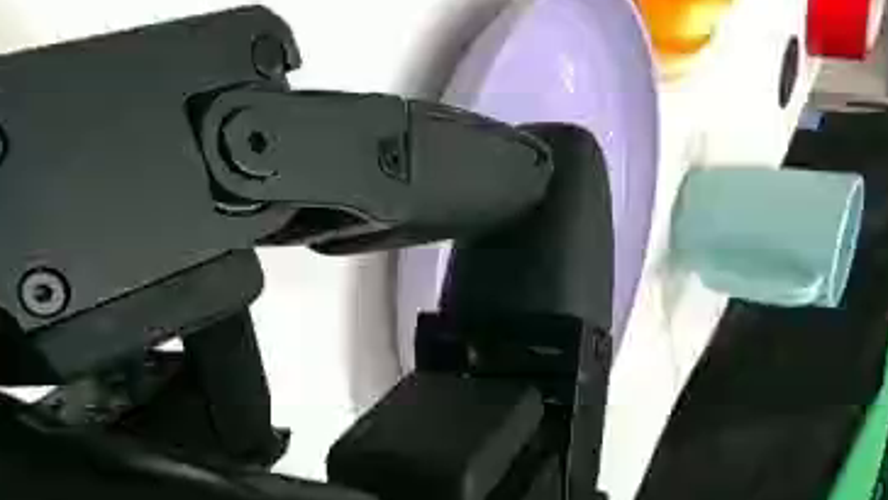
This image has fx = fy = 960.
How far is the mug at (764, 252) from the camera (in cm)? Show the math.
Real size ~ 7.8 cm
Endpoints: (761, 303), (769, 169)
Size in the image = sqrt((769 - 761)**2 + (303 - 169)**2) = 134 px
Depth = focal length * real size / size in the image = 960 * 7.8 / 134 = 55.9 cm
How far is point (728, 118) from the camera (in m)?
0.624
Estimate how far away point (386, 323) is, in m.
0.317
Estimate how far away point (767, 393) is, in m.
1.034
